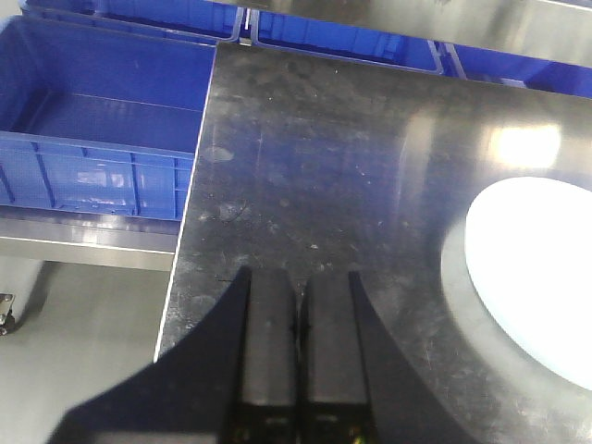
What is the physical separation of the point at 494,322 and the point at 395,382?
10.86 inches

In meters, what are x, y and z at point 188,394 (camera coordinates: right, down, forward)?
(-0.014, 0.029, 0.069)

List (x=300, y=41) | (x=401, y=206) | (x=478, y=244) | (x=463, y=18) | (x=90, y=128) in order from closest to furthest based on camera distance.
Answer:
(x=478, y=244)
(x=401, y=206)
(x=463, y=18)
(x=90, y=128)
(x=300, y=41)

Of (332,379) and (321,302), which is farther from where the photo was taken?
(321,302)

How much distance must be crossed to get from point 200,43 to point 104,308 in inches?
26.98

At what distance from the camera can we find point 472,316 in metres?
0.317

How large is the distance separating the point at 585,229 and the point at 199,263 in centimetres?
31.7

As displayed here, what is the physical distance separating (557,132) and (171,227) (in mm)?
600

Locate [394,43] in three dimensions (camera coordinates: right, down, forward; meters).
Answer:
(0.282, -0.414, 1.178)

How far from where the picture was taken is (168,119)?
99.3 cm

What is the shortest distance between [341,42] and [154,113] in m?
0.550

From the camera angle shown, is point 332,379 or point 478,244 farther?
point 478,244

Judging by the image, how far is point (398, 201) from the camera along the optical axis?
376mm

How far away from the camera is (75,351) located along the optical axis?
1066 millimetres

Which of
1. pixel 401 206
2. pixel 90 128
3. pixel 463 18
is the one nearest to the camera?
pixel 401 206

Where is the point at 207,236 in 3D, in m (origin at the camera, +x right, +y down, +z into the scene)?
(-0.054, 0.023, 0.321)

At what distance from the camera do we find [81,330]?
1.103 meters

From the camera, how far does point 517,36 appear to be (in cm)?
46.2

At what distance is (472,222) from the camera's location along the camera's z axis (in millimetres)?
347

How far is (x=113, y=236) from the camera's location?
78.0 centimetres

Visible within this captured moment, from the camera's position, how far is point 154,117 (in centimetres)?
99.1

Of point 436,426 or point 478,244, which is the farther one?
point 478,244

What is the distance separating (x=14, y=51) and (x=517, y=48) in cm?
86.0
